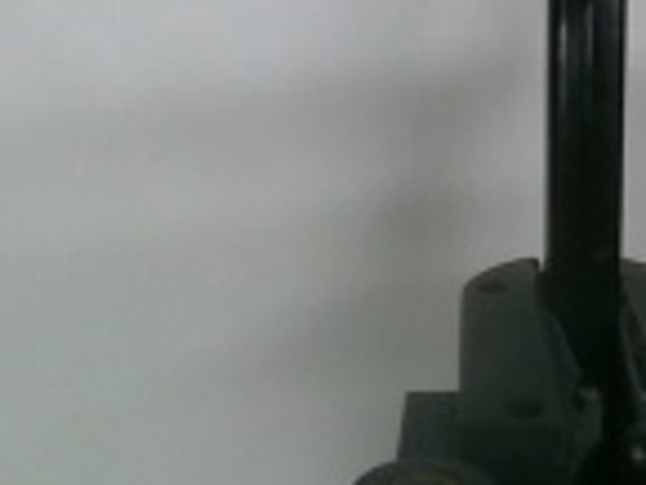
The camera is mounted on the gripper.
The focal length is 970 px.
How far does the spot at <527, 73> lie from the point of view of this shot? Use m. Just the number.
0.172

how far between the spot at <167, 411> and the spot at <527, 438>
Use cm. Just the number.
12.4

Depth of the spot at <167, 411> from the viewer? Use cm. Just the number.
19.2

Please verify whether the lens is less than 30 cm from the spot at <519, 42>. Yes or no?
Yes

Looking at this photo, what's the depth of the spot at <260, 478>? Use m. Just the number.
0.192

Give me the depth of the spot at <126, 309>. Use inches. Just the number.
7.4

